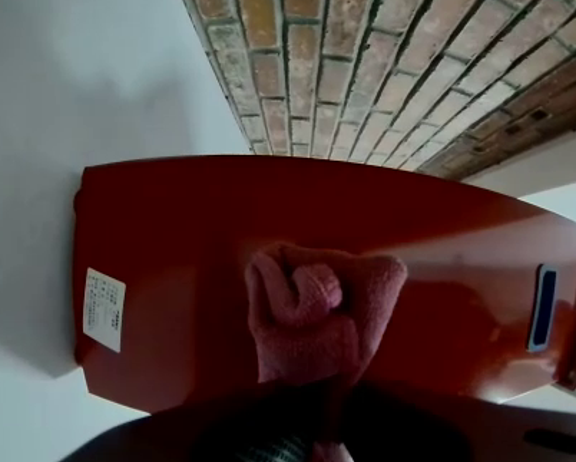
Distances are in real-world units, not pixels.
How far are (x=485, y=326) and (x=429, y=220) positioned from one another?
8.7cm

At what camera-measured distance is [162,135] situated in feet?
0.85

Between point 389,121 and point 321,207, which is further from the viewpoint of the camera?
point 389,121

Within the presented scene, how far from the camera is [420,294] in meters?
0.11

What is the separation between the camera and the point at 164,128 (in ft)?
0.85

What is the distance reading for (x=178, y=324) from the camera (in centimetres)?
11.7

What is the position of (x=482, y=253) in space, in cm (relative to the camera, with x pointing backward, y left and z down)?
(-11.0, -12.8, 1.0)

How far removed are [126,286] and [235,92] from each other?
426 millimetres

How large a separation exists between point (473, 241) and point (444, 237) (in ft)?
0.08

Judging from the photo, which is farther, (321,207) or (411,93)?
(411,93)

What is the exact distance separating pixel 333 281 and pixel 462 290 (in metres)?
0.10

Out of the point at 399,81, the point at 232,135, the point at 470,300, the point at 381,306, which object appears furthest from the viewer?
the point at 232,135

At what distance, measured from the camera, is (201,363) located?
0.11 meters

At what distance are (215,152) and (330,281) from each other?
41.8cm

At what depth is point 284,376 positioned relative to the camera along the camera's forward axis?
0.274ft

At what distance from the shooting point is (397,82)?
322mm

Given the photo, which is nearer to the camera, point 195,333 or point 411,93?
point 195,333

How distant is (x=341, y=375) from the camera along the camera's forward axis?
0.08m

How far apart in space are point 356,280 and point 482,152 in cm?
62.8

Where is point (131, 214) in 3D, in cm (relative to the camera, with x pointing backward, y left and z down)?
(-12.8, 10.0, -1.3)

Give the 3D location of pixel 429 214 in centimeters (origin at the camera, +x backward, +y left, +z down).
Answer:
(-11.6, -8.5, -1.3)

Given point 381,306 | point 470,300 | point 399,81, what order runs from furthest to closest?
point 399,81, point 470,300, point 381,306

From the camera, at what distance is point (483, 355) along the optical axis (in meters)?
0.10
